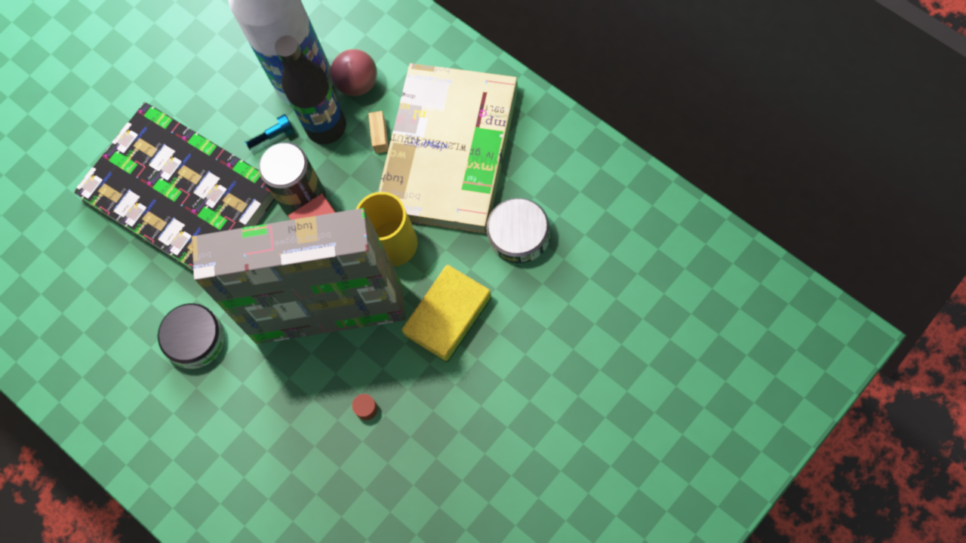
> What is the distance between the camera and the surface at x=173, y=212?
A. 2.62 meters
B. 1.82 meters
B
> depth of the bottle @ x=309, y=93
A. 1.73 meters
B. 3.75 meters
A
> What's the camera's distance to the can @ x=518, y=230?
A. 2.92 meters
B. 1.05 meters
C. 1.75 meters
C
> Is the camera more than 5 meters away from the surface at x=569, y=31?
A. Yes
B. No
B
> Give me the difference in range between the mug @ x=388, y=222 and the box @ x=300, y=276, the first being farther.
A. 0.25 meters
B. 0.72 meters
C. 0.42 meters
A
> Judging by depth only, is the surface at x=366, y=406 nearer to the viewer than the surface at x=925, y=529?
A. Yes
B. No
A
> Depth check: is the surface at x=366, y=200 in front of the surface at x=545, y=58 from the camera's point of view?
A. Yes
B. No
A
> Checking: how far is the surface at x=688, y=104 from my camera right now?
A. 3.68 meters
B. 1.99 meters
B
